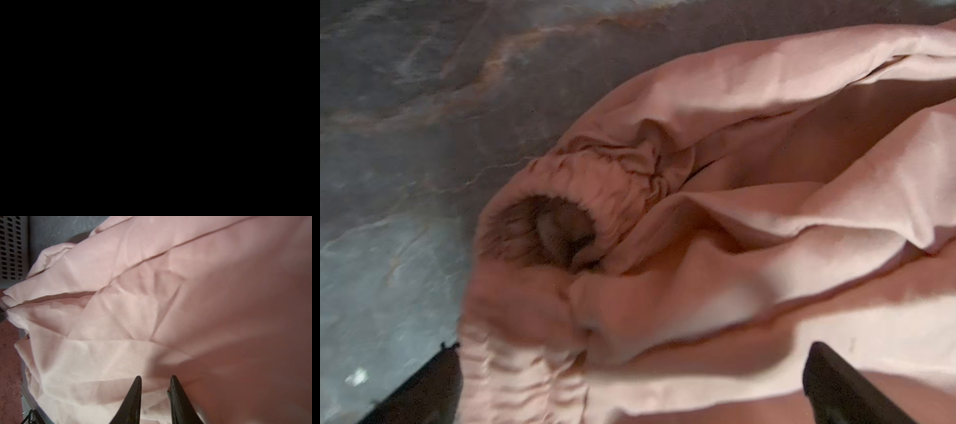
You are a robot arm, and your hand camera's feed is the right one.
Input: Please say whether the waistband @ (517, 394) lies to the right of the robot's hand. Reply YES or NO.
Output: NO
Input: In the gripper's own frame, where vertically is the waistband @ (517, 394) compared with the gripper's line of pointing? No need to be exact. Write numbers in words.
Output: Down eighteen millimetres
